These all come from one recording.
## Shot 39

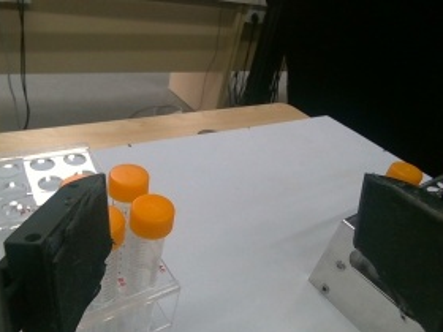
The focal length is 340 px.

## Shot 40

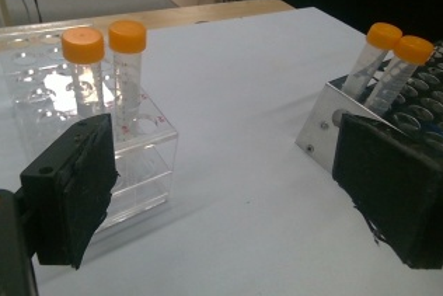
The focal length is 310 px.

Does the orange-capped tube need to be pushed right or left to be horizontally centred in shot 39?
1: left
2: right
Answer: 1: left
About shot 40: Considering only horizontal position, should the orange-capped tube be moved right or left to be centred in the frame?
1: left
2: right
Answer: 1: left
